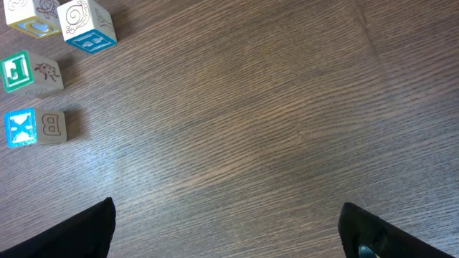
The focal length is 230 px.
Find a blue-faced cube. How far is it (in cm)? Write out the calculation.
Position in the image: (87, 24)
Opposite edges: (62, 31), (111, 20)
Apparent size = sqrt((111 - 62)^2 + (31 - 20)^2) = 50 px
Physical size: about 4.1 cm
Distance from the camera = focal length * physical size / apparent size = 230 * 4.1 / 50 = 18.9 cm
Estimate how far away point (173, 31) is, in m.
0.21
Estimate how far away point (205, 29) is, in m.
0.20
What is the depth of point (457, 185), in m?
0.17
